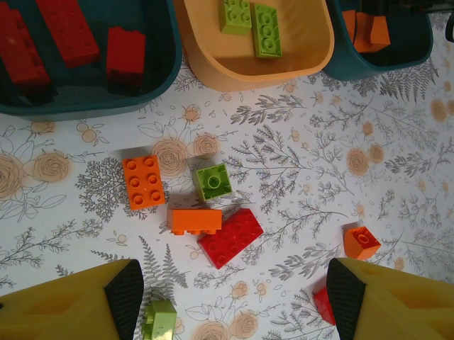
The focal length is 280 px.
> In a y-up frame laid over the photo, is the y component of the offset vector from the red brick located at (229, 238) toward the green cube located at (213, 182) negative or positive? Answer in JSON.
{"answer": "positive"}
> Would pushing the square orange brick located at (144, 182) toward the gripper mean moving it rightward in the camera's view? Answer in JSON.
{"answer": "yes"}
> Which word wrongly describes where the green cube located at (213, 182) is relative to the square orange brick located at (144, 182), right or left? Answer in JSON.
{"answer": "left"}
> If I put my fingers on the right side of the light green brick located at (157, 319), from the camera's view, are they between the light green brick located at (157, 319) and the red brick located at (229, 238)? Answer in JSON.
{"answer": "yes"}
